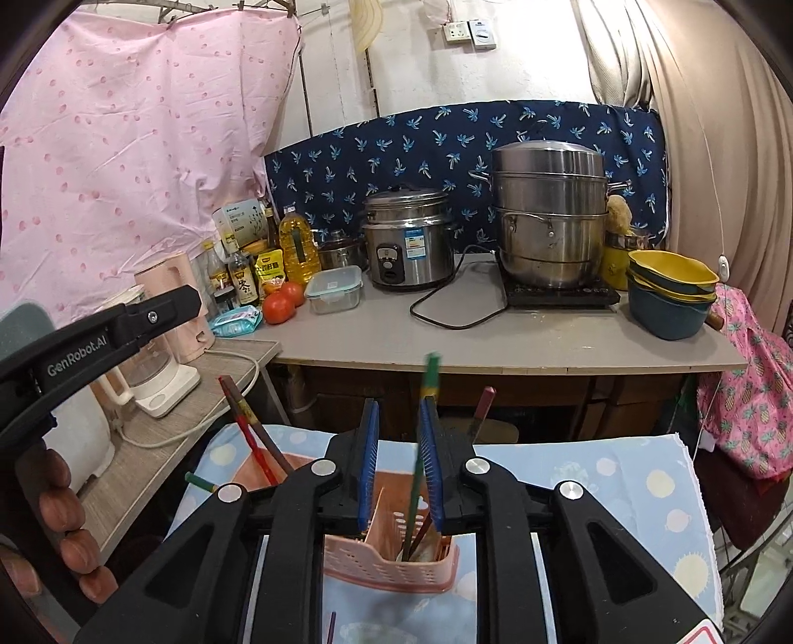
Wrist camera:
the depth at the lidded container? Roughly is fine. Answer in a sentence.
The picture puts the lidded container at a depth of 74 centimetres.

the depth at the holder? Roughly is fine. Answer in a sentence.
The picture puts the holder at a depth of 18 centimetres.

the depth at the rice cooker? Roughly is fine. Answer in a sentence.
The picture puts the rice cooker at a depth of 74 centimetres.

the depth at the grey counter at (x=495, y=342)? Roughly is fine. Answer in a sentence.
The picture puts the grey counter at a depth of 56 centimetres.

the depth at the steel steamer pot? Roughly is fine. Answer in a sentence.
The picture puts the steel steamer pot at a depth of 53 centimetres.

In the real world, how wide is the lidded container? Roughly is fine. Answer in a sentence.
The lidded container is roughly 14 centimetres across.

